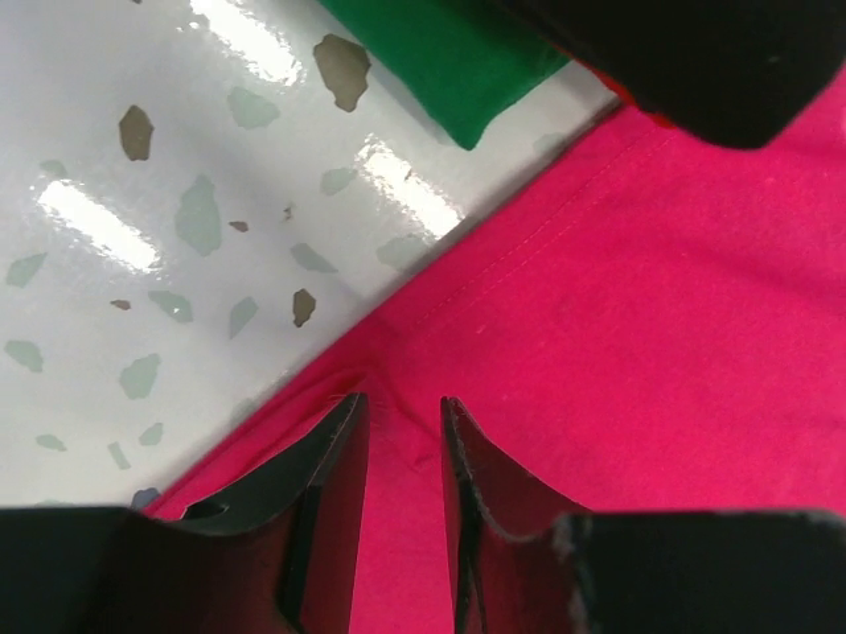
Q1. How far ahead of the fingertips, along the approach axis, is the pink cloth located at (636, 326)? Tell me briefly.
A1. Roughly 1.8 inches ahead of the tips.

Q2. L/R offset to the pink cloth from the tips? Tell me briefly.
A2. Looks like 3.4 inches to the right.

